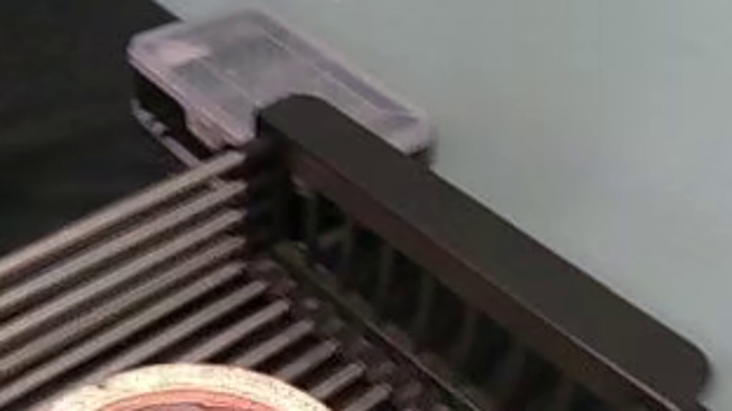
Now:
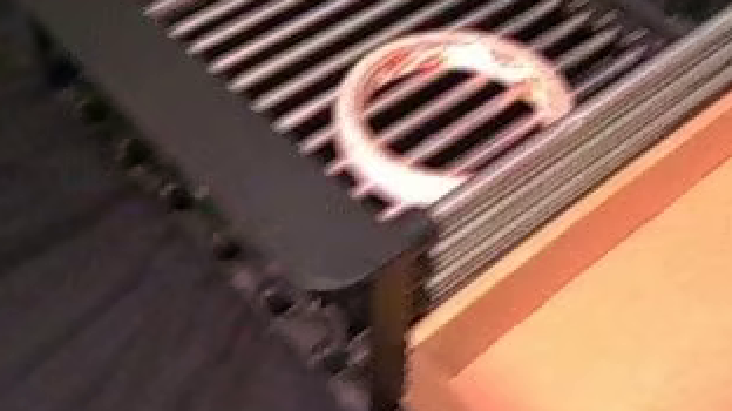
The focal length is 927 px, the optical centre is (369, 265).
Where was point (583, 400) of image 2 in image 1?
out of view
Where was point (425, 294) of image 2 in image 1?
out of view
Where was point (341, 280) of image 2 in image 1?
out of view
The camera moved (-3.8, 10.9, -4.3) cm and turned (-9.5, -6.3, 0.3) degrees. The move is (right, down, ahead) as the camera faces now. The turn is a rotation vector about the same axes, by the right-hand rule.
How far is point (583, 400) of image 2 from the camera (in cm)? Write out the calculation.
In image 1: out of view, so can't triangulate
Estimated depth ≈ 30.9 cm
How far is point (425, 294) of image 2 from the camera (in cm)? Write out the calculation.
In image 1: out of view, so can't triangulate
Estimated depth ≈ 27.3 cm
